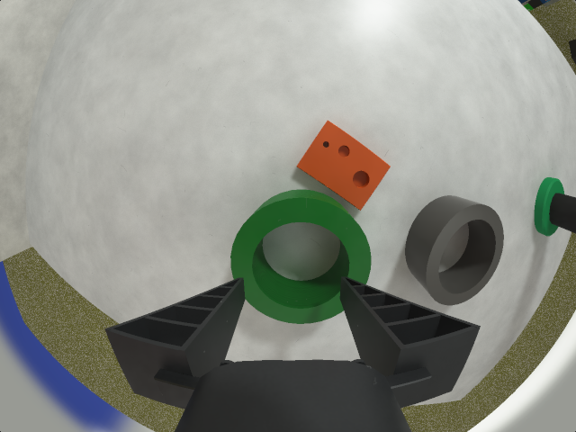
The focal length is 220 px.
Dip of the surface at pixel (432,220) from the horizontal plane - 90 deg
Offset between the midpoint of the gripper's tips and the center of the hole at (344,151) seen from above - 10.2 cm
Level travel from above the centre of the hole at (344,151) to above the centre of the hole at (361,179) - 2.9 cm
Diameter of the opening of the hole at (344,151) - 1.0 cm
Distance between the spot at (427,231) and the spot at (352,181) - 8.2 cm
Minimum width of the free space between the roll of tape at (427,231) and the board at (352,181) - 5.7 cm
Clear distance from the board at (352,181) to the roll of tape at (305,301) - 0.6 cm
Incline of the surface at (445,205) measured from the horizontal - 90 deg
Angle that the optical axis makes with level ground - 76 deg
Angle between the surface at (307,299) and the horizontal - 90 deg
